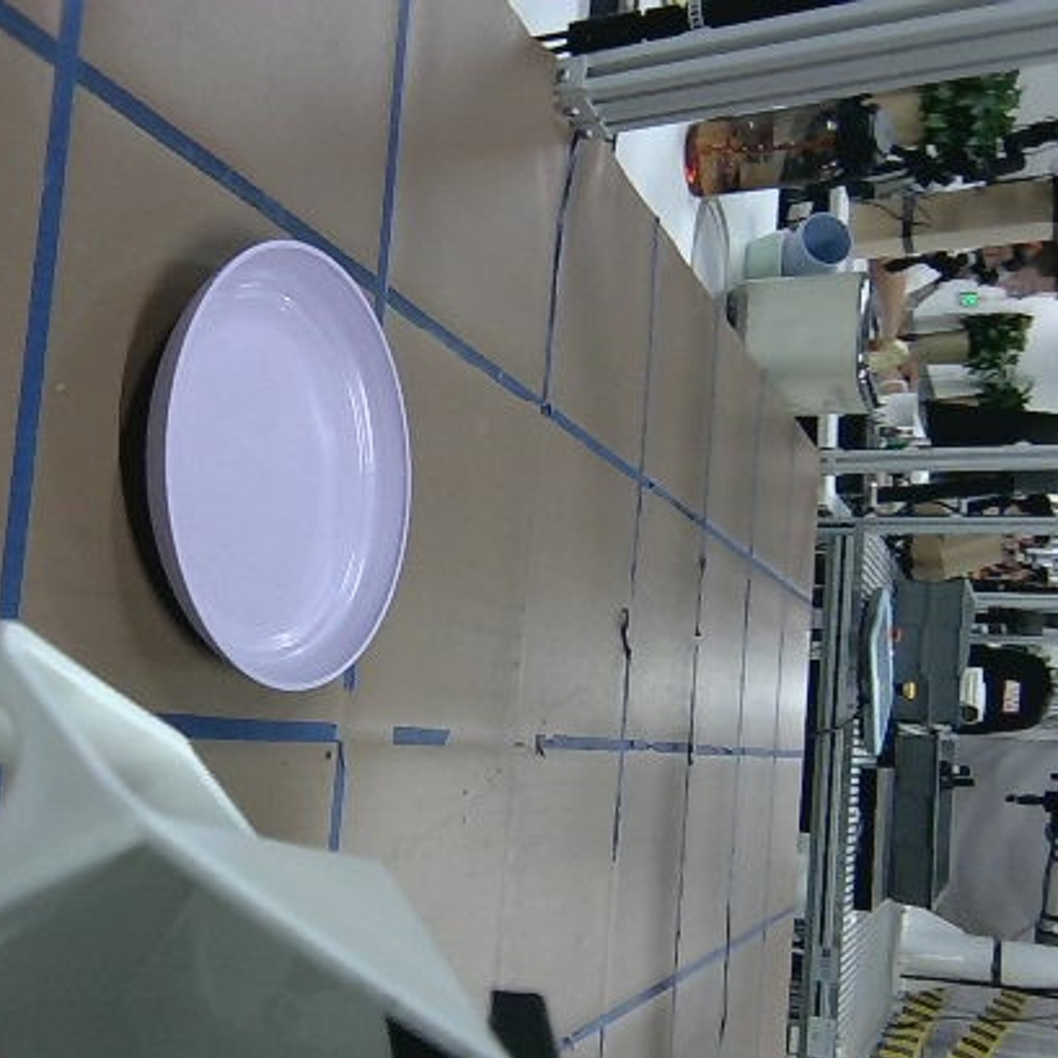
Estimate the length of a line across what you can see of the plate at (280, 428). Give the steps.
Real size ≈ 19.2 cm
Edge pixels: (279, 241), (279, 686)
Apparent size = 686 - 241 = 445 px
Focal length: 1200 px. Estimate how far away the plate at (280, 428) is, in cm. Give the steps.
Distance = focal length * real size / apparent size = 1200 * 19.2 / 445 = 51.8 cm
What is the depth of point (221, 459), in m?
0.513
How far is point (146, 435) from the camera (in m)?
0.478
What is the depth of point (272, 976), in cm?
15.9
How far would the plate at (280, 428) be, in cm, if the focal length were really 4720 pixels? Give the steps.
Distance = focal length * real size / apparent size = 4720 * 19.2 / 445 = 203.6 cm
